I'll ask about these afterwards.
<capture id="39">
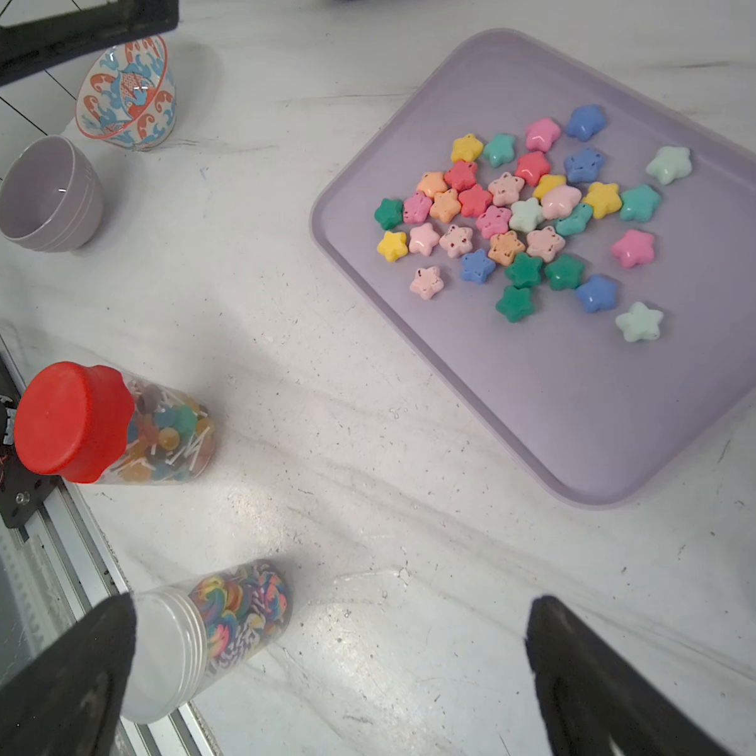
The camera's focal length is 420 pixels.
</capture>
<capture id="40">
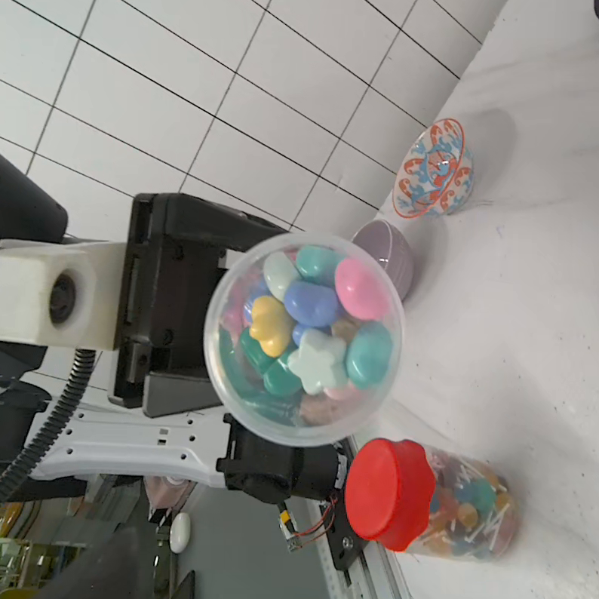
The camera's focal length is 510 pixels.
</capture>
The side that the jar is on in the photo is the right.
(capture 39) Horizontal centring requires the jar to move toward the right.
